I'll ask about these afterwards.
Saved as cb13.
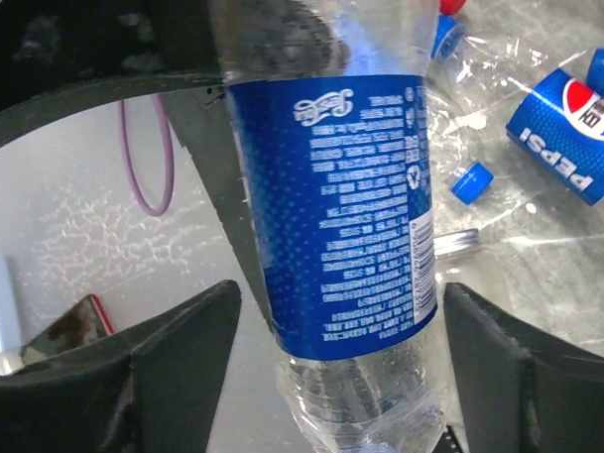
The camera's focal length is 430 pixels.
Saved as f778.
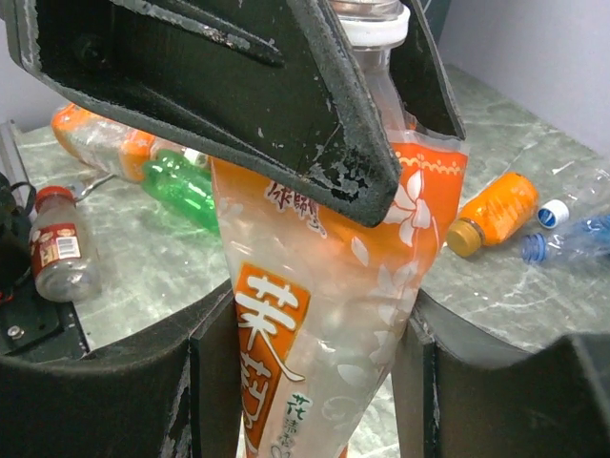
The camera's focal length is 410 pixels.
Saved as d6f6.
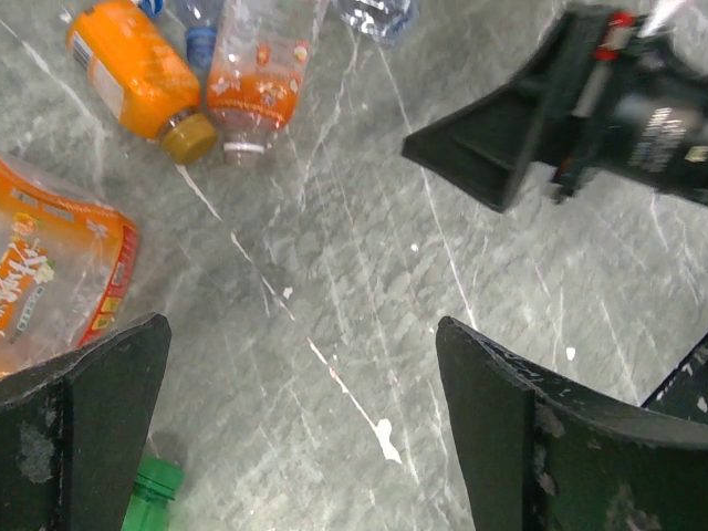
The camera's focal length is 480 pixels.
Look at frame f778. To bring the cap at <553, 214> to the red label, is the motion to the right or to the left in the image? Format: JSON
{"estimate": "left"}
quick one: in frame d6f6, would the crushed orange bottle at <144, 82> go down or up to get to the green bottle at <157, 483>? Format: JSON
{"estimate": "down"}
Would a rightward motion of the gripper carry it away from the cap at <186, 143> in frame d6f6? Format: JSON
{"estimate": true}
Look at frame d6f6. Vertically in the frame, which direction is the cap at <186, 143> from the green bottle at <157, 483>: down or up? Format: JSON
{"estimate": "up"}
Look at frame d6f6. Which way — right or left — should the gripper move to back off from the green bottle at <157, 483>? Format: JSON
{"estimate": "right"}
